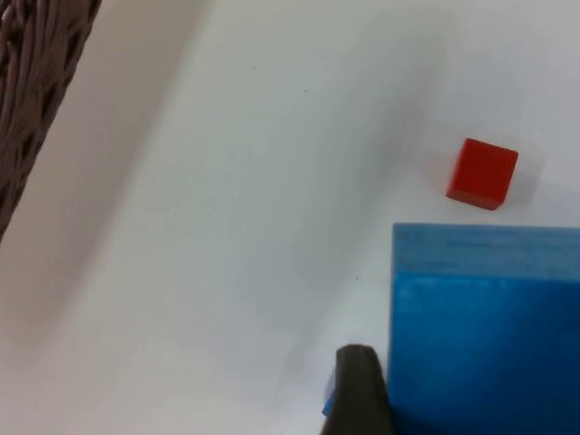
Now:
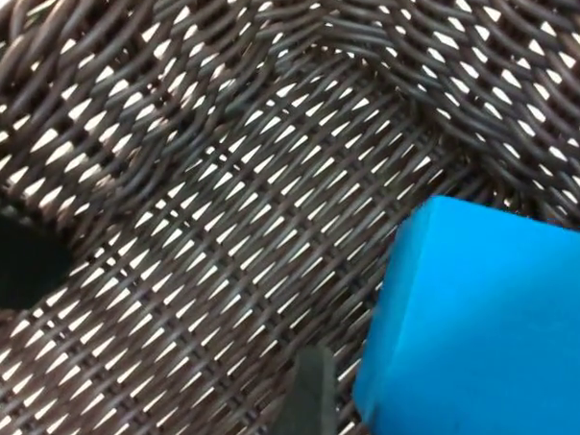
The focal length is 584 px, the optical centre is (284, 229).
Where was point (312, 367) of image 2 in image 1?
on the gripper
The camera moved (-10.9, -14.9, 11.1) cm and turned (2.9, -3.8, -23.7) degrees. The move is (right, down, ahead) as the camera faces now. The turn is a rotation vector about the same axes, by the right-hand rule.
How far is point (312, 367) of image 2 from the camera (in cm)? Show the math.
In image 1: it moves with the camera, so can't triangulate
Estimated depth ≈ 10.5 cm
